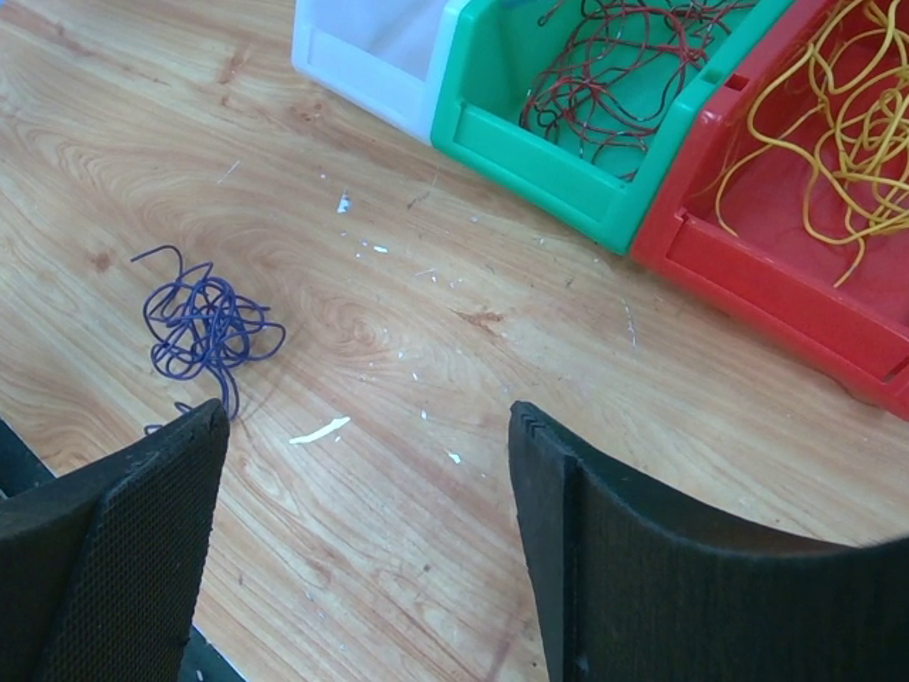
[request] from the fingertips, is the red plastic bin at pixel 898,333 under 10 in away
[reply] yes
